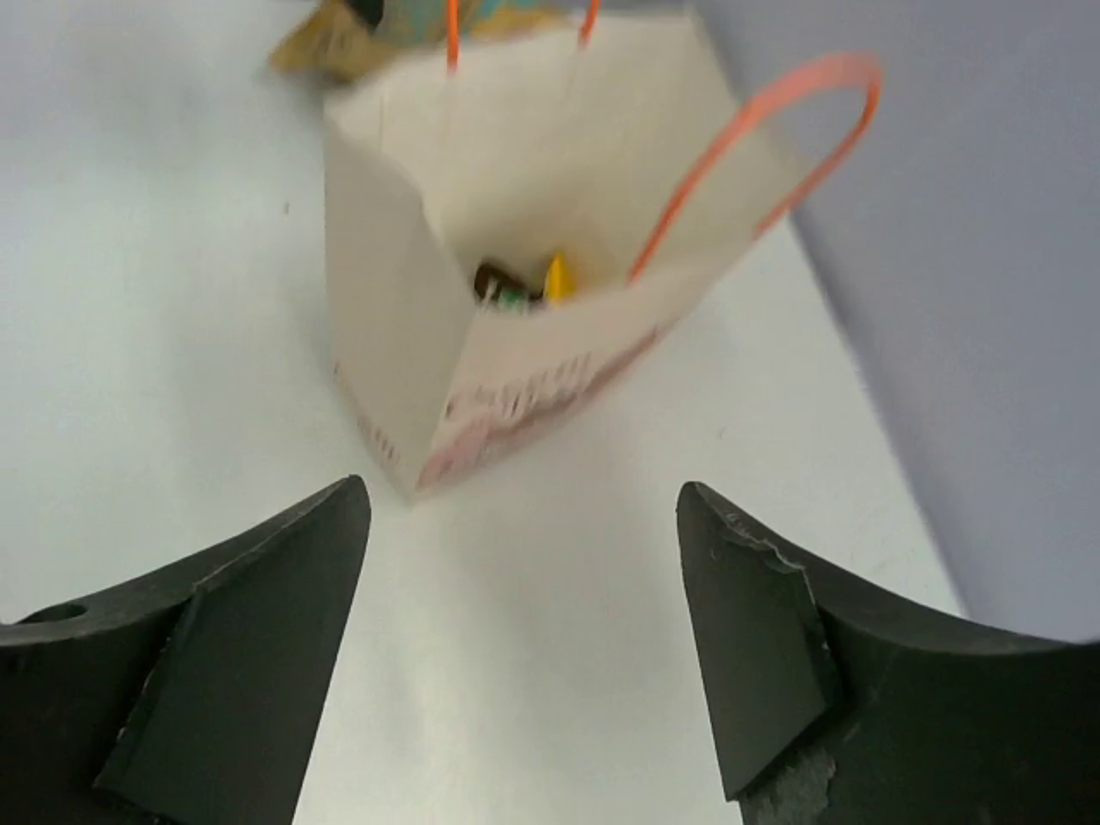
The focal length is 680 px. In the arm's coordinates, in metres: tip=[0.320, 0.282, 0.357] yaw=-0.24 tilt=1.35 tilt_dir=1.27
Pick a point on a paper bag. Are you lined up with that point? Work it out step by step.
Paper bag: at (404, 275)
Going straight down, the gripper lands at: (400, 662)
Gap right in the picture ≈ -0.031 m
Gap up in the picture ≈ 0.135 m
Picture right, in the arm's axes = (cos(yaw), sin(yaw)) = (cos(-0.24), sin(-0.24)) = (0.971, -0.238)
Picture up, in the arm's axes = (-sin(yaw), cos(yaw)) = (0.238, 0.971)
Move = gap right · picture right + gap up · picture up = -0.031 · (0.971, -0.238) + 0.135 · (0.238, 0.971) = (0.002, 0.138) m
Target = tip + move = (0.320, 0.282) + (0.002, 0.138) = (0.322, 0.420) m
Distance to move = √(0.002² + 0.138²) = 0.138 m
Lined up (within 0.02 m)? 0.138 ≥ 0.02, so no
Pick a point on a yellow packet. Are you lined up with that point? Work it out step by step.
Yellow packet: at (556, 275)
Going straight down, the gripper lands at: (400, 662)
Gap right in the picture ≈ 0.083 m
Gap up in the picture ≈ 0.278 m
Picture right, in the arm's axes = (cos(yaw), sin(yaw)) = (cos(-0.24), sin(-0.24)) = (0.971, -0.238)
Picture up, in the arm's axes = (-sin(yaw), cos(yaw)) = (0.238, 0.971)
Move = gap right · picture right + gap up · picture up = 0.083 · (0.971, -0.238) + 0.278 · (0.238, 0.971) = (0.147, 0.250) m
Target = tip + move = (0.320, 0.282) + (0.147, 0.250) = (0.467, 0.532) m
Distance to move = √(0.147² + 0.250²) = 0.290 m
Lined up (within 0.02 m)? 0.290 ≥ 0.02, so no
